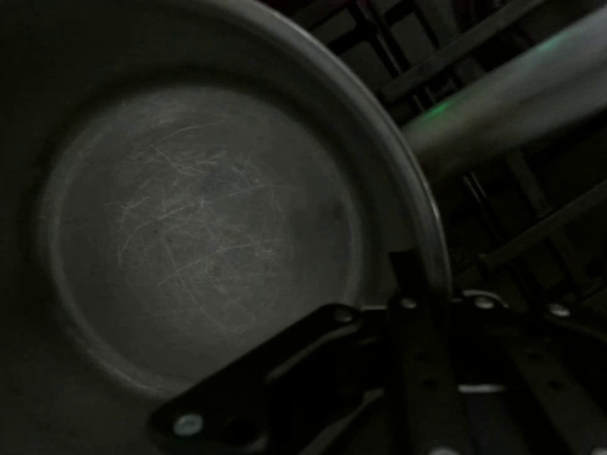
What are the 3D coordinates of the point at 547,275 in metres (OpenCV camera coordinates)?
(0.139, 0.027, 0.256)

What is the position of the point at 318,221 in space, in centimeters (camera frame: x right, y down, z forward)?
(0.7, -0.3, 22.6)

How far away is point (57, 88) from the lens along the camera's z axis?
0.632 feet

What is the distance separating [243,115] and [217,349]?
0.116 meters

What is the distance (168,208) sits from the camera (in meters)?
0.228

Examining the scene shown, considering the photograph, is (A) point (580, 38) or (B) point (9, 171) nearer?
(A) point (580, 38)

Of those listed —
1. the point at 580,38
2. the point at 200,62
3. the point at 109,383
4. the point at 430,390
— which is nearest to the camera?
the point at 430,390

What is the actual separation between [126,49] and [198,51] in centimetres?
2.6

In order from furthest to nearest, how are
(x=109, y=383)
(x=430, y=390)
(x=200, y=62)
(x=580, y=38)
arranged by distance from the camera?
(x=109, y=383)
(x=200, y=62)
(x=580, y=38)
(x=430, y=390)

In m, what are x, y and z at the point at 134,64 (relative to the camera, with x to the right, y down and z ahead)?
(-0.069, -0.067, 0.195)

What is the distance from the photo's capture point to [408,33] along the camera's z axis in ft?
0.819

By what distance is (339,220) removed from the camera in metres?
0.225

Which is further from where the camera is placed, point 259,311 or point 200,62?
point 259,311

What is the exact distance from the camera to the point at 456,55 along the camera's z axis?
8.80 inches

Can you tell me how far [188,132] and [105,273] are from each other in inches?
3.18

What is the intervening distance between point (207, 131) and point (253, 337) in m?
0.104

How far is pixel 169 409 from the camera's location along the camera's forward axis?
0.295 ft

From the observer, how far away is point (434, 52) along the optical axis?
22.7 cm

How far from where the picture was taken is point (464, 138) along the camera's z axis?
132 mm

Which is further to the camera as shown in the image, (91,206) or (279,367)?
(91,206)

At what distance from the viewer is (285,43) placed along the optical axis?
125 mm

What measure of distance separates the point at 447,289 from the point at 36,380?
0.185 metres

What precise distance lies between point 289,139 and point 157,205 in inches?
2.81
